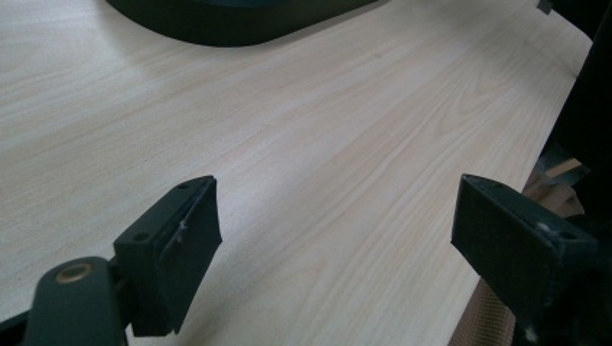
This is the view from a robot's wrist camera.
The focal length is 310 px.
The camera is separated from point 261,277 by 6 inches.
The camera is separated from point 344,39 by 10 inches.
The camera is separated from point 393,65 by 10 inches.
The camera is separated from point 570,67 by 15 inches.
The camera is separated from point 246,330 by 5 inches.
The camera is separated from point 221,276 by 5 inches.
